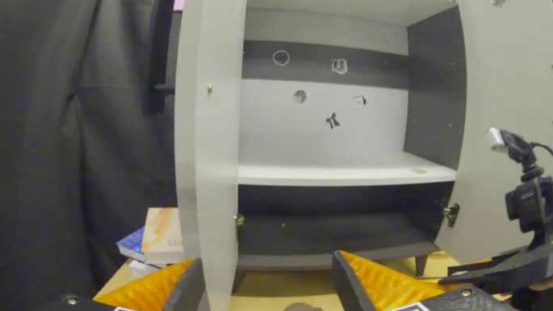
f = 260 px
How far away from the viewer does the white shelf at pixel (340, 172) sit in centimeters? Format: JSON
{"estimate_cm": 44.7}
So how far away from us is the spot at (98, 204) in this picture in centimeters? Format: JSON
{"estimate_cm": 83.7}
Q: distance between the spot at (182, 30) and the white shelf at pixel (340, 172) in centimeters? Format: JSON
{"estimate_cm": 37.9}
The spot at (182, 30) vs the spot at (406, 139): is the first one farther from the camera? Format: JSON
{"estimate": false}
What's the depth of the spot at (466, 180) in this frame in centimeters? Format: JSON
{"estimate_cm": 42.1}
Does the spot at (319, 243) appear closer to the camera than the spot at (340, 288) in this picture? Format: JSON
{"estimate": false}
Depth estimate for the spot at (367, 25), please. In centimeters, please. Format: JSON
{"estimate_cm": 59.2}
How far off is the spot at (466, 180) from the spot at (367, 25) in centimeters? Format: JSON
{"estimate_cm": 51.9}
